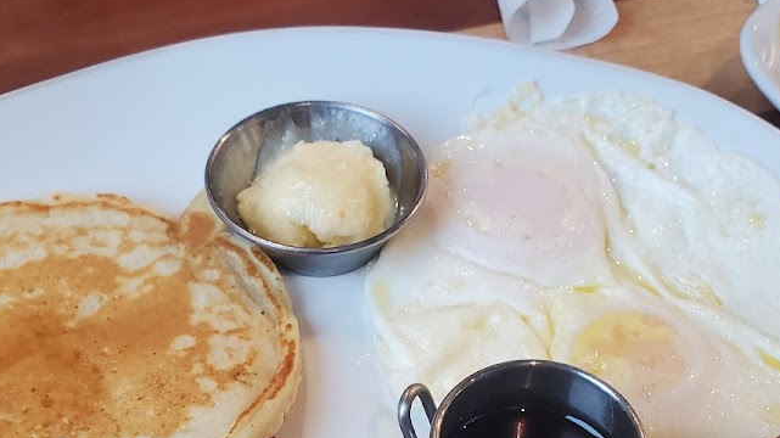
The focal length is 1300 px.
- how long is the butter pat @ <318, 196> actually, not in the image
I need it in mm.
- 41mm
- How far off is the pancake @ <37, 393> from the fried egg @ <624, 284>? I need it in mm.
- 160mm
